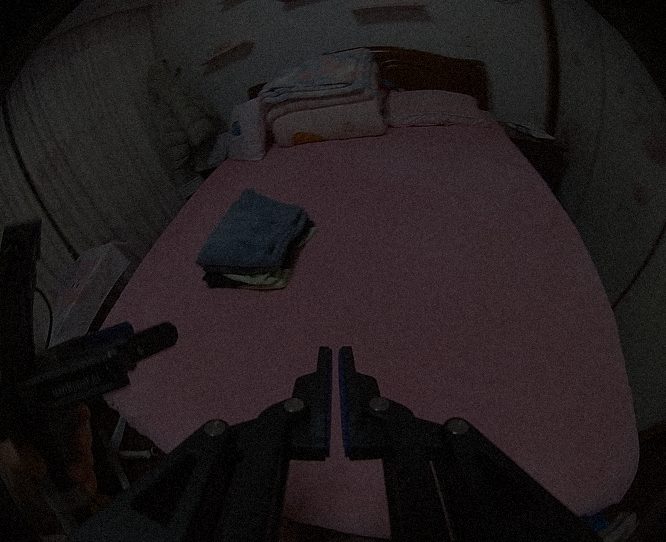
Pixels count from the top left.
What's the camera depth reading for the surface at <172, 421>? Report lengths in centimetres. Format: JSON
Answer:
{"answer_cm": 43.1}
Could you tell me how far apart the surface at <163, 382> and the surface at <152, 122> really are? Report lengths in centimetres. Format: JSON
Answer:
{"answer_cm": 214.5}
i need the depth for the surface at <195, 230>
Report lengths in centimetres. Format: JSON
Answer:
{"answer_cm": 93.3}
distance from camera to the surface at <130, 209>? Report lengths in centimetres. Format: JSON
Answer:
{"answer_cm": 146.3}
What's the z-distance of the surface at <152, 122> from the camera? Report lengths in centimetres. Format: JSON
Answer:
{"answer_cm": 138.5}
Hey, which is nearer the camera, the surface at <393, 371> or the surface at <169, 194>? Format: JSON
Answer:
{"answer": "surface at <393, 371>"}
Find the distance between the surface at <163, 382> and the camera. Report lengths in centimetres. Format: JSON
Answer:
{"answer_cm": 50.2}
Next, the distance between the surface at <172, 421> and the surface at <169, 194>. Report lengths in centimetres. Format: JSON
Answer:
{"answer_cm": 211.5}
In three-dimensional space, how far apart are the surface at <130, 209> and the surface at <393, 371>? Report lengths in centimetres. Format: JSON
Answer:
{"answer_cm": 214.2}
